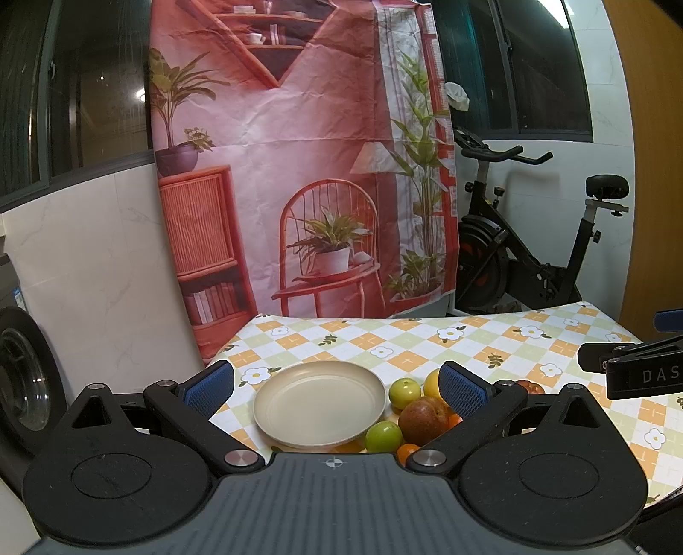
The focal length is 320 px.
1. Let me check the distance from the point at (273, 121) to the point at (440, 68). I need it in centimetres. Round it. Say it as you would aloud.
ninety-one centimetres
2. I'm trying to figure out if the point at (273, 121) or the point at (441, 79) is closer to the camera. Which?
the point at (273, 121)
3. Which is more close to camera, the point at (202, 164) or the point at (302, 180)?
the point at (202, 164)
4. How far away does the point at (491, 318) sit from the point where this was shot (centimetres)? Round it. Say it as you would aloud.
sixty-six centimetres
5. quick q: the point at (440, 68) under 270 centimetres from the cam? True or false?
true
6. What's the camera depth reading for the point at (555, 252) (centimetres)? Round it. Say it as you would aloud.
one hundred thirty-six centimetres
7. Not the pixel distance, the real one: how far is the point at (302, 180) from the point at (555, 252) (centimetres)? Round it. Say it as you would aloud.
one hundred thirty-one centimetres
